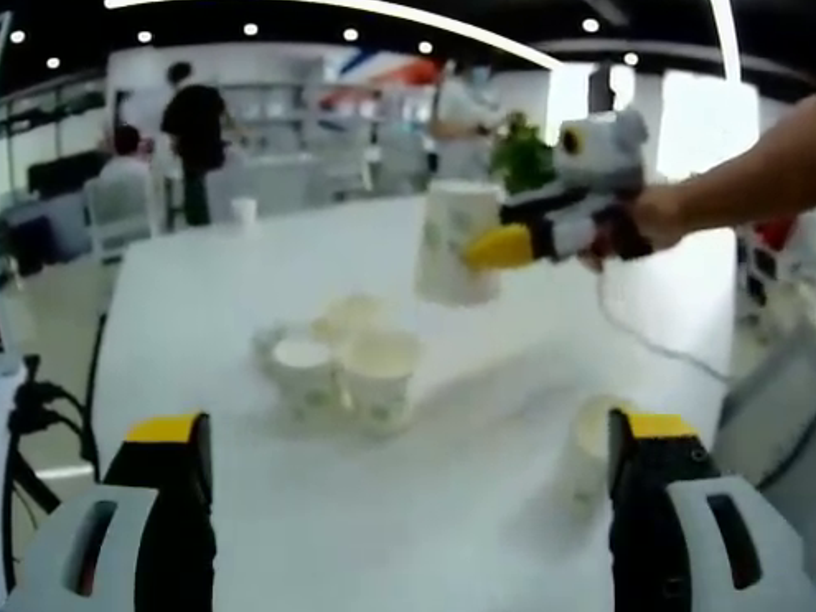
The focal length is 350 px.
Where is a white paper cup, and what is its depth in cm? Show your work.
Position in the image: (376, 358)
Edge pixels: (337, 372), (408, 386)
Size in pixels = √((408 − 337)² + (386 − 372)²) = 72 px
True size ≈ 6.1 cm
Depth = focal length × true size / size in pixels = 350 × 6.1 / 72 = 29.7 cm
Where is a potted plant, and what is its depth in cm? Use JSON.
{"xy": [523, 165], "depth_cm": 86.3}
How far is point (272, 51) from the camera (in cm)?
418.8
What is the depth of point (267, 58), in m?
4.182
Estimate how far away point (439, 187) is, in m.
0.247
